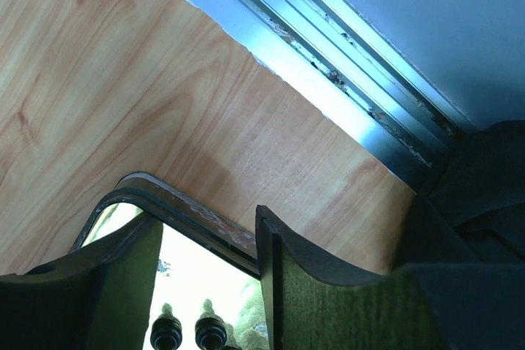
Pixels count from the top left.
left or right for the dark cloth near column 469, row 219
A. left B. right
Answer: B.
